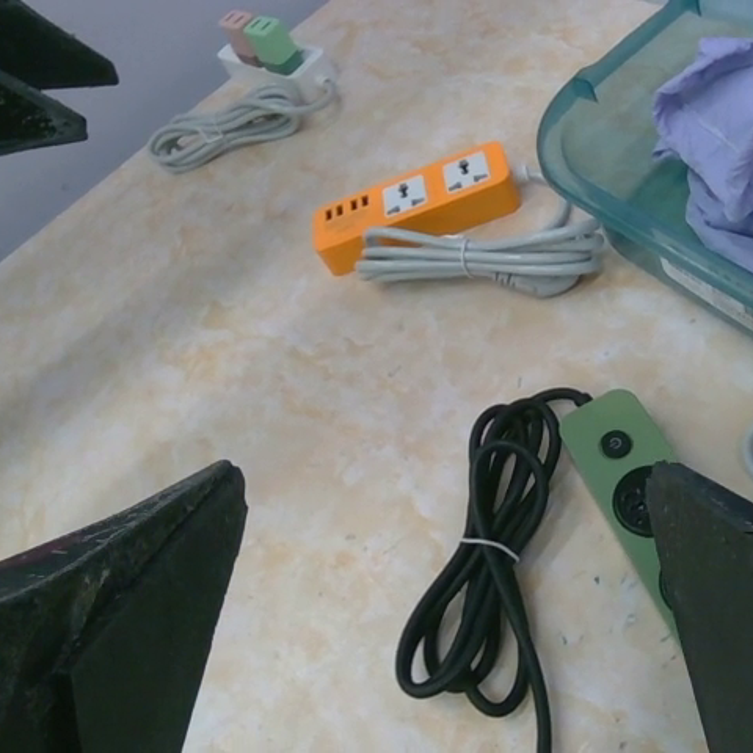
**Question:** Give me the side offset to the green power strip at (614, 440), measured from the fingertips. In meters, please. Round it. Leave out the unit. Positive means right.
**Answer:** 0.08

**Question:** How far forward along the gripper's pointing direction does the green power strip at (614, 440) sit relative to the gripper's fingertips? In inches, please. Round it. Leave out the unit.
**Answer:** 5

